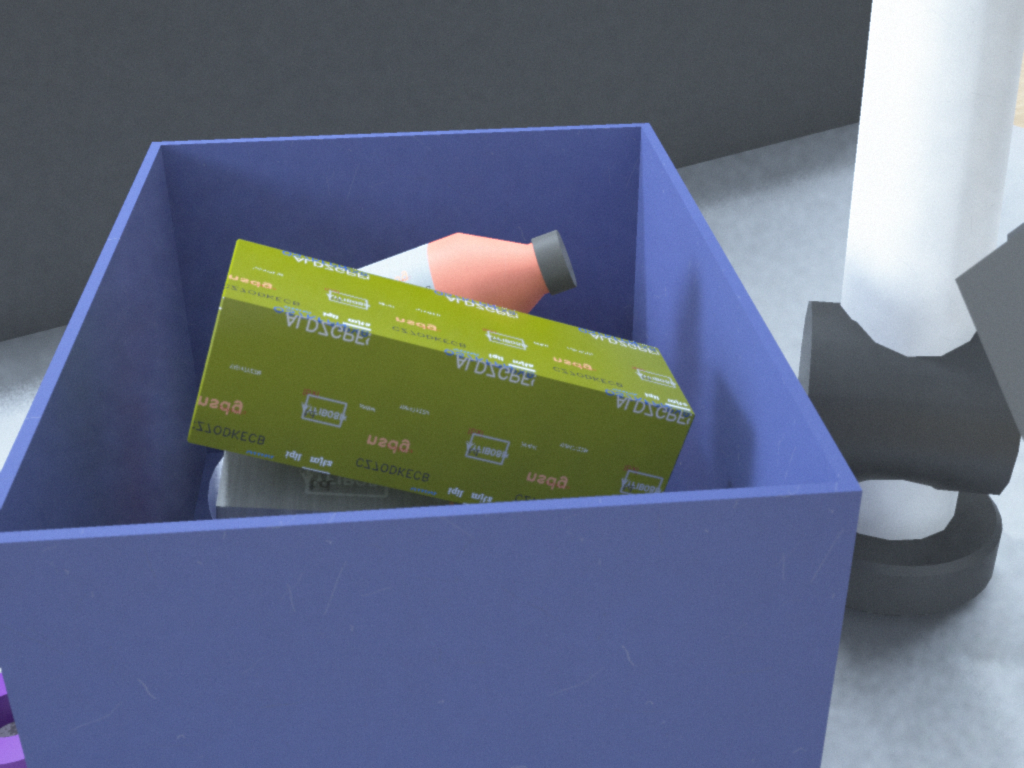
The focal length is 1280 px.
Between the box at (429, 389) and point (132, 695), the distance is 6 in.
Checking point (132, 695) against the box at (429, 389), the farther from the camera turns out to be the box at (429, 389).
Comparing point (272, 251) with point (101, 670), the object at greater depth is point (272, 251).
